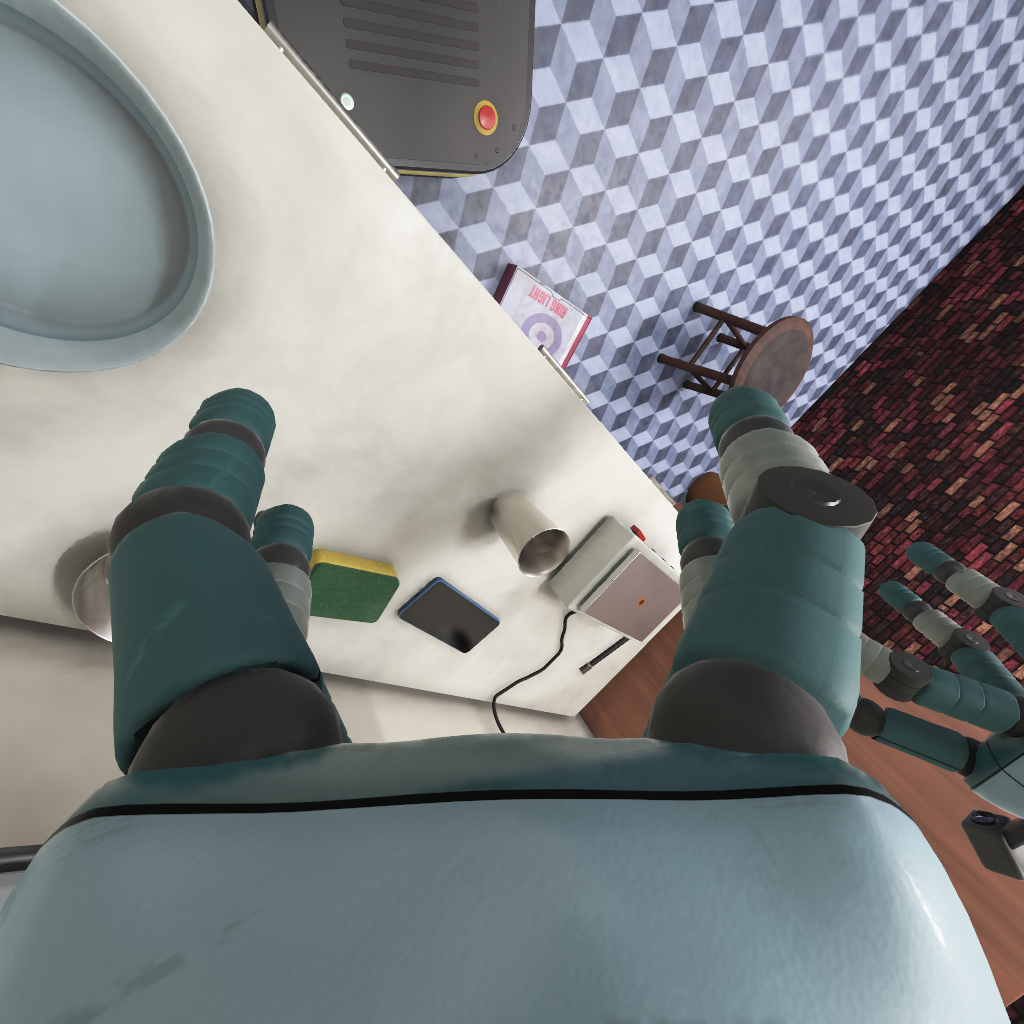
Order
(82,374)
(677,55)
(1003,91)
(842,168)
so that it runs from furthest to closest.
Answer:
(1003,91) > (842,168) > (677,55) > (82,374)

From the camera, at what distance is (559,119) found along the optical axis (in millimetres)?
1050

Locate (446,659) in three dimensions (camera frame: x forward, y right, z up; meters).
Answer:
(0.644, -0.098, -0.221)

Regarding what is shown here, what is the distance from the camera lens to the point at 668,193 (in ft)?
4.178

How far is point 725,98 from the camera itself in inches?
47.29

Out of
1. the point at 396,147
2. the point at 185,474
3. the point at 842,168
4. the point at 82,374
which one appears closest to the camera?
the point at 185,474

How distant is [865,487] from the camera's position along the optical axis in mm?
1921

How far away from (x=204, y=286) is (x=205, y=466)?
0.254m

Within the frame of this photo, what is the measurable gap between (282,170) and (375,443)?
0.207 m

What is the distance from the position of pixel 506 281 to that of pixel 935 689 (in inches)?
47.58

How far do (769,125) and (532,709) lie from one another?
1788mm

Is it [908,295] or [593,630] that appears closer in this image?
[593,630]

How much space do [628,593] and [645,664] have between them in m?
0.430

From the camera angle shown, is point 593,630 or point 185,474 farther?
point 593,630

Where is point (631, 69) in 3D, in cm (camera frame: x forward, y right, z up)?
(106.2, 29.5, 109.2)

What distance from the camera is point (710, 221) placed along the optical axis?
4.548 ft

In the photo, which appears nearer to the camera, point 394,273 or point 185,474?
point 185,474

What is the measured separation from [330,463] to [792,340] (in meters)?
1.447

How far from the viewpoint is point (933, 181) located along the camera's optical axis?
1747mm

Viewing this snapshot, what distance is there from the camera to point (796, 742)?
0.040m

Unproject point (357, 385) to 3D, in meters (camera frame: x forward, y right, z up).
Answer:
(0.380, -0.136, 0.112)

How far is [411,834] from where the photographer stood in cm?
3.0

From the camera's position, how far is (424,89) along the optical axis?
0.728 metres
